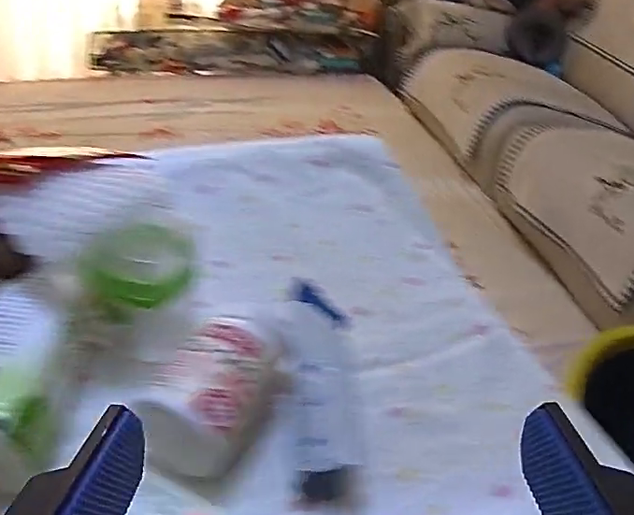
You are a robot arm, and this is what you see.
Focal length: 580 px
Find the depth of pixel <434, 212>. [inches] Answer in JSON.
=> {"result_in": 60.1}
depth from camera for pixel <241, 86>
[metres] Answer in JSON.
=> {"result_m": 2.241}
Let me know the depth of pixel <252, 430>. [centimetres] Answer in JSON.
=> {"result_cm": 26.9}
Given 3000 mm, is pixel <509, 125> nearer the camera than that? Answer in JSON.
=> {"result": true}
